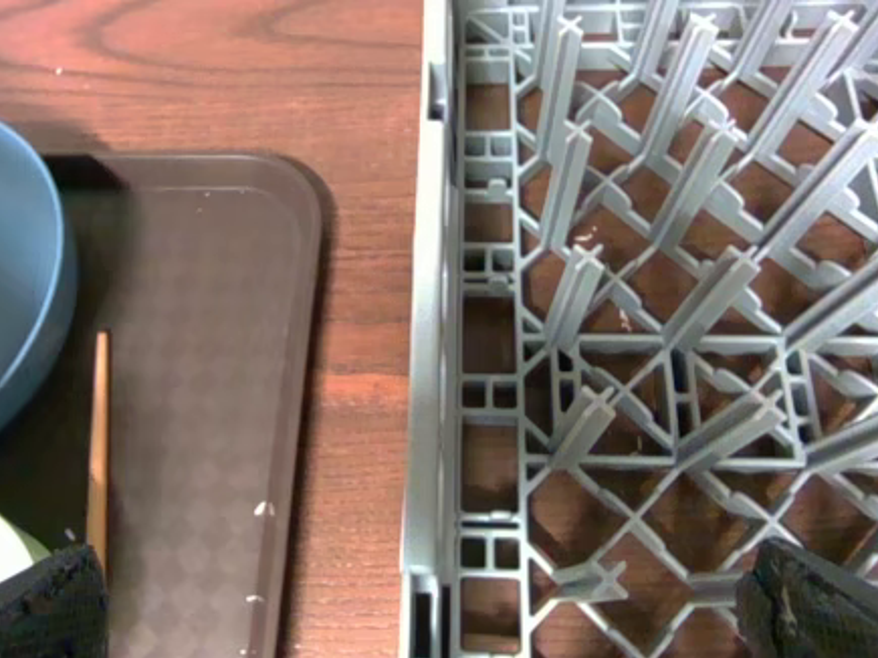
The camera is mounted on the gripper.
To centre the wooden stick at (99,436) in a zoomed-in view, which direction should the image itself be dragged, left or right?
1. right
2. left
1
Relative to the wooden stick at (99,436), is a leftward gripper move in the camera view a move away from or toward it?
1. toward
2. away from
1
